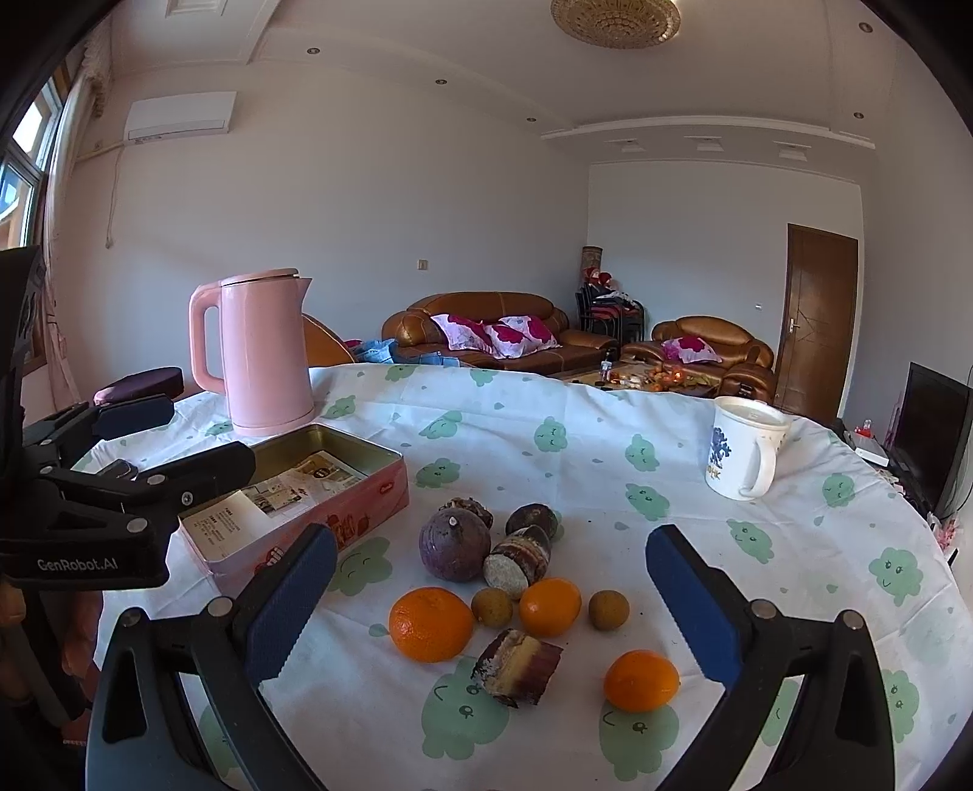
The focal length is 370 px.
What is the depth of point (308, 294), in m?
2.34
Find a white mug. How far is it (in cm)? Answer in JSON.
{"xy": [748, 429], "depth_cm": 31.8}
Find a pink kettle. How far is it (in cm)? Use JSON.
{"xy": [265, 383], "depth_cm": 45.0}
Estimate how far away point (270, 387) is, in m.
0.46
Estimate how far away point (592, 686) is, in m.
0.17
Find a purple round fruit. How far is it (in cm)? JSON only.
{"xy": [454, 539], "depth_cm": 23.0}
